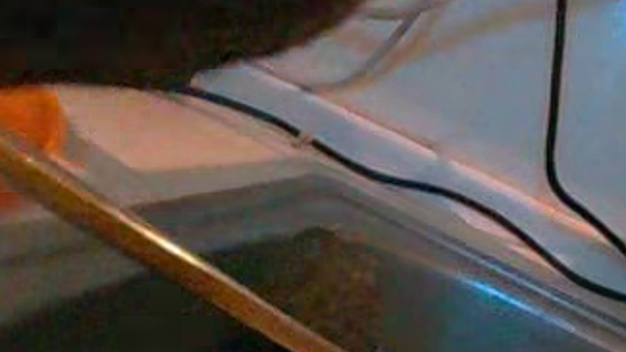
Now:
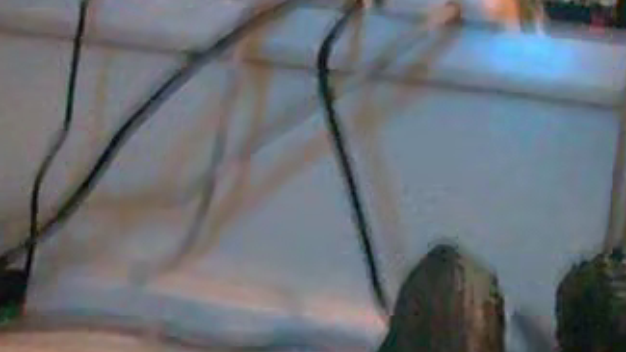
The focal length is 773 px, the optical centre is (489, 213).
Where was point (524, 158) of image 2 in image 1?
out of view
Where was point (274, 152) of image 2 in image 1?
[469, 6]
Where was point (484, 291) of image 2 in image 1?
on the gripper
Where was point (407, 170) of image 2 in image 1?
[589, 59]
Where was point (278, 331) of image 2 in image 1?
[420, 171]
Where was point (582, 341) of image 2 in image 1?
on the gripper
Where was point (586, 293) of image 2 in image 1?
on the gripper
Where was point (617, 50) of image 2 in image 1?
out of view
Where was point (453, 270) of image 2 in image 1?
on the gripper
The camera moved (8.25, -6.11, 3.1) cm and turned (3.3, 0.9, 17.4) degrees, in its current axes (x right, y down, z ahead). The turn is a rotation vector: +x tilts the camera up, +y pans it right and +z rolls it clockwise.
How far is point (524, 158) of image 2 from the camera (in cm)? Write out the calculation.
Same point in image 1: out of view, so can't triangulate
Estimated depth ≈ 48.6 cm
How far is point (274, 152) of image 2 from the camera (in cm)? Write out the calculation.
Same point in image 1: (469, 6)
Lens distortion: small
With the camera's turn undone = (469, 6) rotated by (-3.3, -0.9, -17.4) degrees = (404, 69)
Parallax in x = 404 − 274 = 130 px
Pixels from centre = 404 − 489 = -85 px
Depth = (focal length × move right − pixels from centre × move ahead) ÷ parallax = (773 × 8.25 − (-85) × 3.1) ÷ 130 = (6377.25 − (-263.5)) ÷ 130 = 6640.75 ÷ 130 = 51.1 cm
